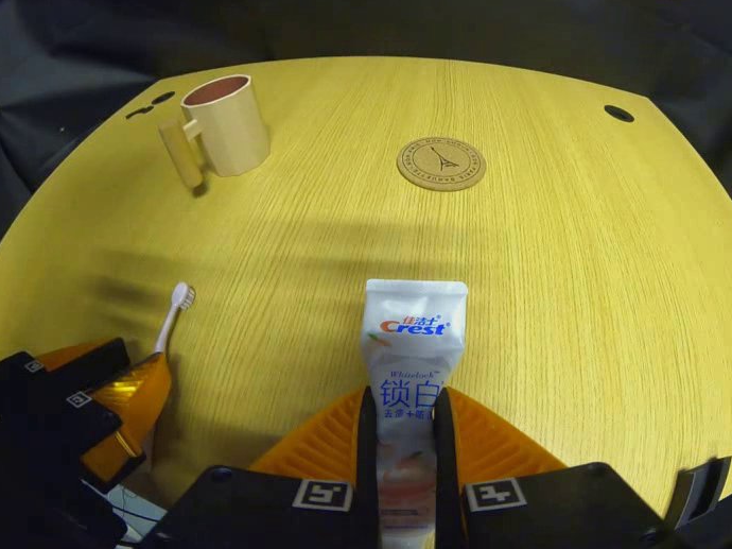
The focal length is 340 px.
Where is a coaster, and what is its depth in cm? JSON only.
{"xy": [440, 163], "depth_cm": 32.7}
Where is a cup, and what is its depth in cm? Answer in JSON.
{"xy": [224, 122], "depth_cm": 27.7}
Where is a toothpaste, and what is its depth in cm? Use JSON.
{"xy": [413, 335], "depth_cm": 12.5}
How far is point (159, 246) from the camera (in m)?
0.266
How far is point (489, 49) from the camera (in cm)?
49.5
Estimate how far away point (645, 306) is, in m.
0.222
